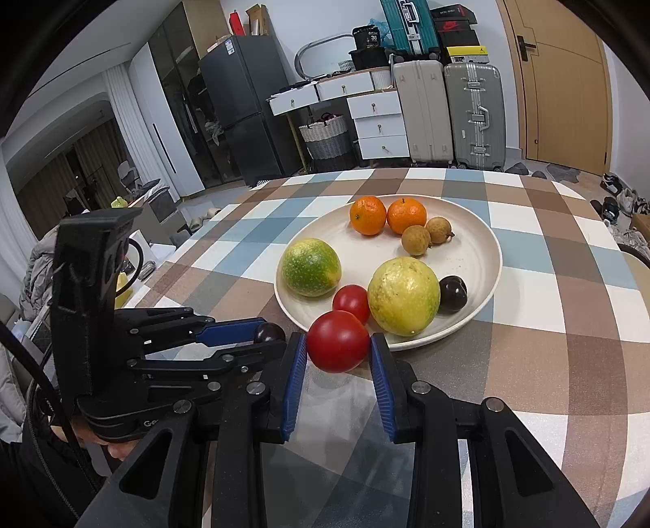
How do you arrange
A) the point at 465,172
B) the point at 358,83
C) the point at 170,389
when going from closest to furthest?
the point at 170,389 → the point at 465,172 → the point at 358,83

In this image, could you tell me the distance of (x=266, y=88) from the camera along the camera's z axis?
1.692 meters

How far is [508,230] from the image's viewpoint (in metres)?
0.246

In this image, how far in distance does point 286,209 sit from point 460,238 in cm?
30.4

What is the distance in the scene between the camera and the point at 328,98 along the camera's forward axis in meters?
1.569

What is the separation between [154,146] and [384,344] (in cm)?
427.6

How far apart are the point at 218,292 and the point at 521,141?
247.1cm

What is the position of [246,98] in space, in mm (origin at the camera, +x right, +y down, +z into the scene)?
(-811, -1632, 1679)

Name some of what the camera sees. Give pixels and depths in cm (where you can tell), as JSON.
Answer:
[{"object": "plate", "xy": [479, 240], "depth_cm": 22.1}, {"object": "red tomato", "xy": [338, 340], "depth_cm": 11.9}, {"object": "round table", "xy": [569, 366]}, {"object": "yellow fruit", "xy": [403, 295], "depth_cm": 15.5}, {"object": "green-yellow fruit", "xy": [311, 267], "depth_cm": 20.9}]

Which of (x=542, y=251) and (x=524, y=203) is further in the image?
(x=524, y=203)

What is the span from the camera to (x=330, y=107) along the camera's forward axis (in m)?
1.795

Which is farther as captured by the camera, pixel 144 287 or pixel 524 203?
pixel 144 287

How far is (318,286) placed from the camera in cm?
21.6

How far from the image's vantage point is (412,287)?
155 millimetres

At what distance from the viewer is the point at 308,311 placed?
0.225 m

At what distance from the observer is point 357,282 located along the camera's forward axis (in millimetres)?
243

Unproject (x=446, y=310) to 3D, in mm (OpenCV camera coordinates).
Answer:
(87, 24, 183)

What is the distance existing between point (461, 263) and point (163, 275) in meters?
0.490
